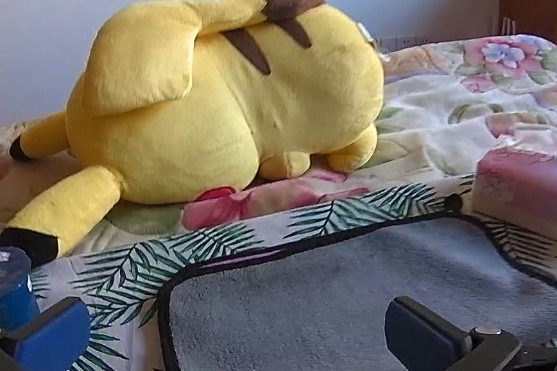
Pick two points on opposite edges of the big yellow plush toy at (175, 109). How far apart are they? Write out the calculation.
Actual span ≈ 22.1 cm
Endpoints: (143, 1), (202, 196)
Span in pixels = √((202 - 143)² + (196 - 1)²) = 204 px
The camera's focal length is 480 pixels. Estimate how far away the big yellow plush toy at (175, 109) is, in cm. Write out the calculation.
Distance = focal length × actual span / span in pixels = 480 × 22.1 / 204 = 52.0 cm
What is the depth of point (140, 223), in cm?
48.3
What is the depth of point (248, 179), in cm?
53.9
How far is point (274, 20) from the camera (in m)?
0.519
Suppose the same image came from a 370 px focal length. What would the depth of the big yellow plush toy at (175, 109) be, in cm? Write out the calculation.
Distance = focal length × actual span / span in pixels = 370 × 22.1 / 204 = 40.1 cm
